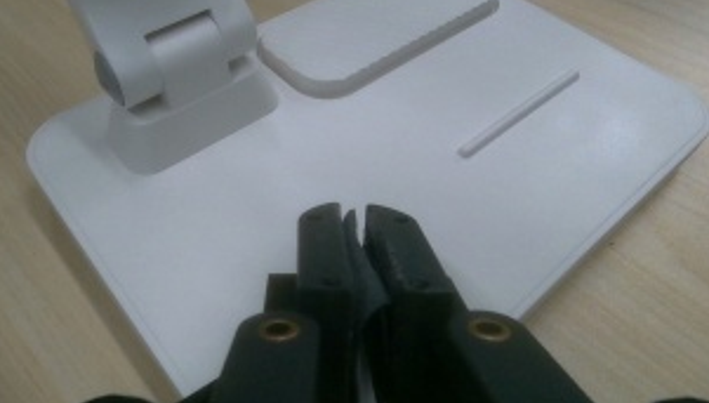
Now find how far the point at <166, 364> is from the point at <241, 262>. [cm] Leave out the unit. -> 2.8
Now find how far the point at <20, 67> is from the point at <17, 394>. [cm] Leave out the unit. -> 12.9
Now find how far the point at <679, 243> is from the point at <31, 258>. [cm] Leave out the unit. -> 17.6
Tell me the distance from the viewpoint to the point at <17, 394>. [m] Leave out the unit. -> 0.107
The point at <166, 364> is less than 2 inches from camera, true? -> No
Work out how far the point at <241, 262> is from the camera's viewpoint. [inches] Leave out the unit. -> 4.6
